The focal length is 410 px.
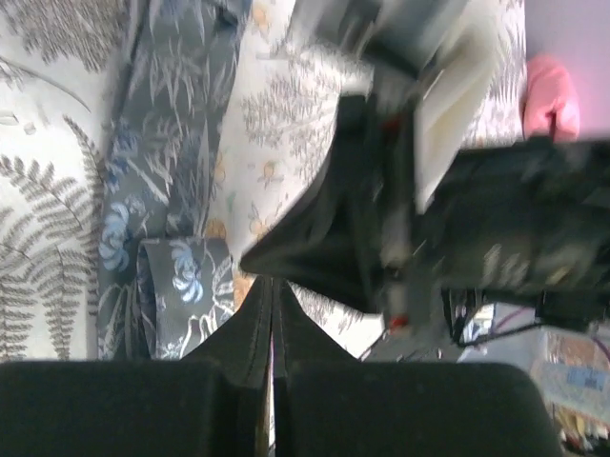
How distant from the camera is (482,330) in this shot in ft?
1.83

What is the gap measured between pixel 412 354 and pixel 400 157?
32.9 centimetres

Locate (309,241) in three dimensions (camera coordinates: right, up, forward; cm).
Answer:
(0.1, -0.6, 17.7)

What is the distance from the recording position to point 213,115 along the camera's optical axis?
21.9 centimetres

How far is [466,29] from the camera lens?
4.07 inches

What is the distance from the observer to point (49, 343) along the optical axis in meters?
0.17

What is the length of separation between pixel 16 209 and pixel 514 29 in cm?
63.8

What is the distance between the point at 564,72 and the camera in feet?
2.06

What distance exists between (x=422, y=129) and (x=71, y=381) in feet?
0.40

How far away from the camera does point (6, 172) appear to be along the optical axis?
0.511 ft

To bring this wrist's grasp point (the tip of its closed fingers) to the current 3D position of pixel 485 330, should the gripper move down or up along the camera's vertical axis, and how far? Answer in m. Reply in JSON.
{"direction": "down", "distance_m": 0.118}

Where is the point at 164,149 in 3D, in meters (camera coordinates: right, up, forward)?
(-0.067, 0.037, 0.192)

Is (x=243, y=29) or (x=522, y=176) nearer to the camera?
(x=522, y=176)

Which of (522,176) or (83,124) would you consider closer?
(522,176)

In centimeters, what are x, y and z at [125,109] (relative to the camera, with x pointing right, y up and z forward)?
(-8.0, 5.3, 17.8)

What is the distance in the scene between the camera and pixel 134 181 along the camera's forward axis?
0.599 ft

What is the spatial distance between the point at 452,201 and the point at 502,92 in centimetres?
49.6

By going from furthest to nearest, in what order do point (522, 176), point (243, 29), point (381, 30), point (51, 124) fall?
1. point (243, 29)
2. point (51, 124)
3. point (522, 176)
4. point (381, 30)

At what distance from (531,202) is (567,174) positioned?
0.01 m

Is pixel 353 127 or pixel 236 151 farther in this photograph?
pixel 236 151

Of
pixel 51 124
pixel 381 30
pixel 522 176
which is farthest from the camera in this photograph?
pixel 51 124

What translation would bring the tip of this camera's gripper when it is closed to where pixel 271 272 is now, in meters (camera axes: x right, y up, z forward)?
(-0.007, -0.003, 0.066)

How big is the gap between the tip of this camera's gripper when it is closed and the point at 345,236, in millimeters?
38

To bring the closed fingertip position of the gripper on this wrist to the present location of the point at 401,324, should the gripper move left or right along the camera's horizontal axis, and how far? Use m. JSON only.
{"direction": "right", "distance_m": 0.053}

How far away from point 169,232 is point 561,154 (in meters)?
0.17

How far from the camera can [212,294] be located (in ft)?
0.60

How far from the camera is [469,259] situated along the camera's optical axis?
0.492 ft
